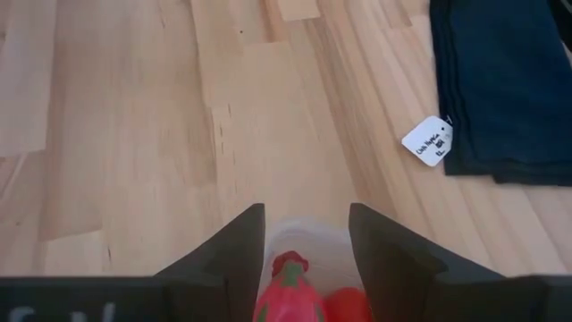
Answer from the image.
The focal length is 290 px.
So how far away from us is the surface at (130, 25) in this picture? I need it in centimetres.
29.8 centimetres
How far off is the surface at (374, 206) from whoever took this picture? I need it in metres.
0.236 metres
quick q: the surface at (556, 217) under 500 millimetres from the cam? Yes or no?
yes
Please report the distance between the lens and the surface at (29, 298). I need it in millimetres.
34 millimetres
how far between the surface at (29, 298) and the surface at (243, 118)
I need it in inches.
9.2 inches
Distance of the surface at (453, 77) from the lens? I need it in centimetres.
27.7 centimetres
